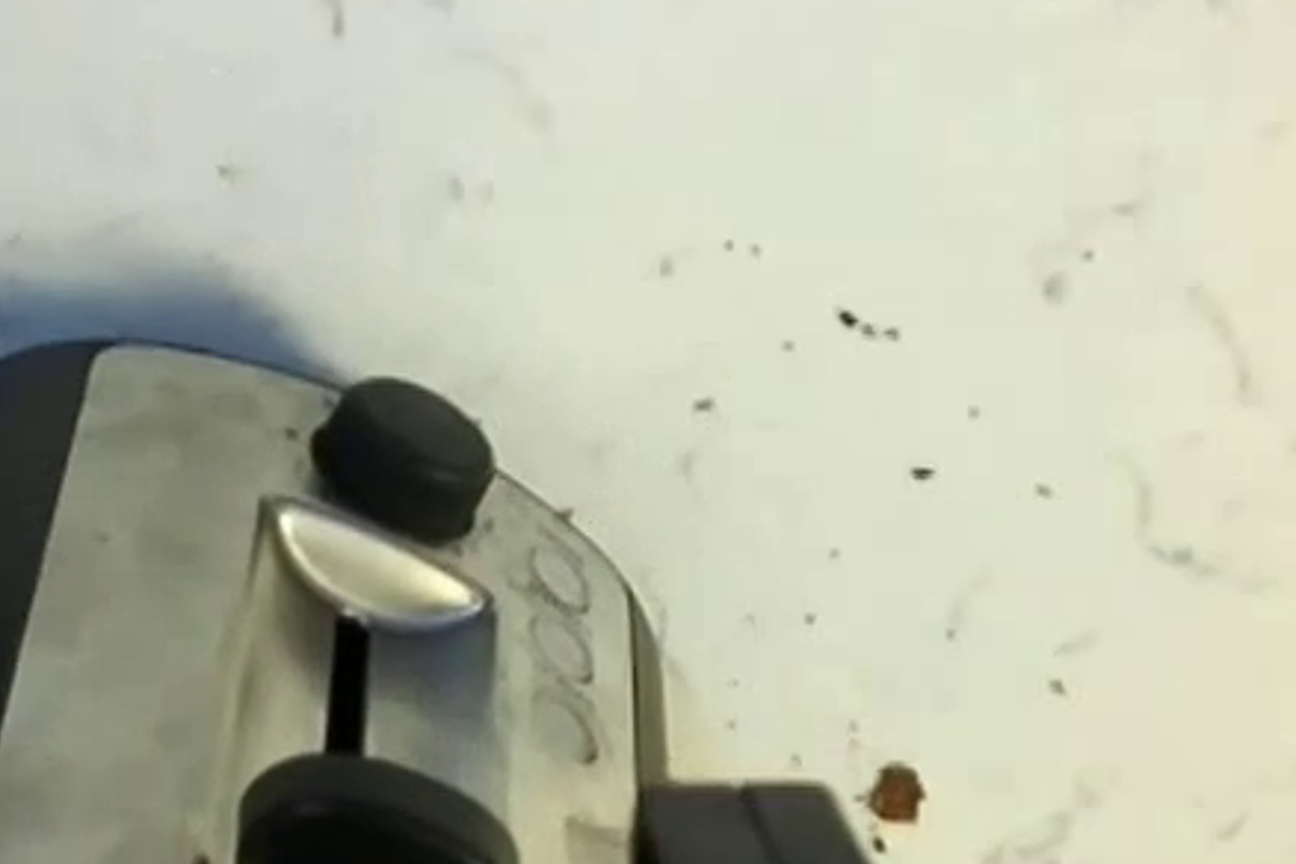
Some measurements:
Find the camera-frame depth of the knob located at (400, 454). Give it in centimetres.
33.5
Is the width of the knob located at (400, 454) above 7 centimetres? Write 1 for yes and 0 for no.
0
